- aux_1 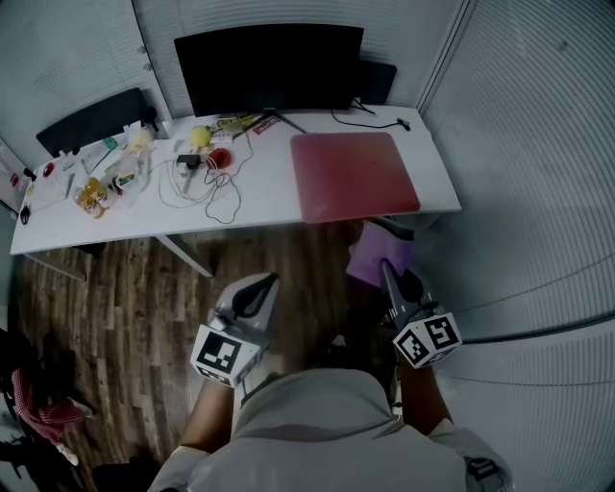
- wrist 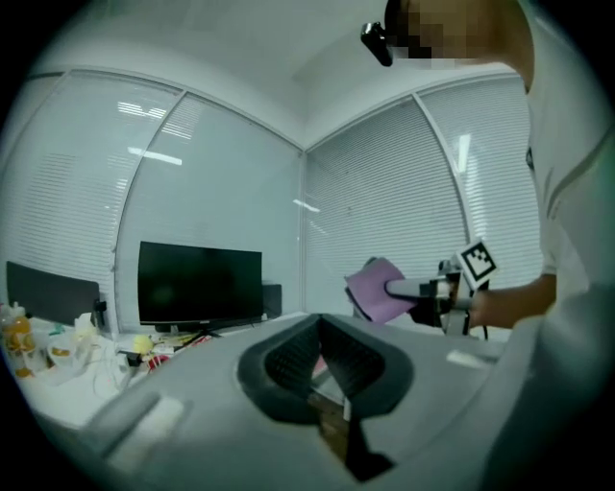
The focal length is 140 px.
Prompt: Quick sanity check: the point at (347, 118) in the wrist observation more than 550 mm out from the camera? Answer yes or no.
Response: yes

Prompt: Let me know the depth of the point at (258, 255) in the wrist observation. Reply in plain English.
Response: The distance between the lens and the point at (258, 255) in the wrist observation is 860 mm.

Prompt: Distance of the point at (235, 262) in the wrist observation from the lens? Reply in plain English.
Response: Measured from the camera, the point at (235, 262) in the wrist observation is 761 mm away.

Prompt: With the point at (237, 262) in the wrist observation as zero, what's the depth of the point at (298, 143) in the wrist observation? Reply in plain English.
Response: Behind the point at (237, 262) in the wrist observation, at a greater camera distance, sits the point at (298, 143) in the wrist observation, by 696 mm.

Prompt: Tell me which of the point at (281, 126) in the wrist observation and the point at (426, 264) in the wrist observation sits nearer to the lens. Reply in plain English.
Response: Checking the point at (281, 126) in the wrist observation against the point at (426, 264) in the wrist observation, the one with less depth is the point at (426, 264) in the wrist observation.

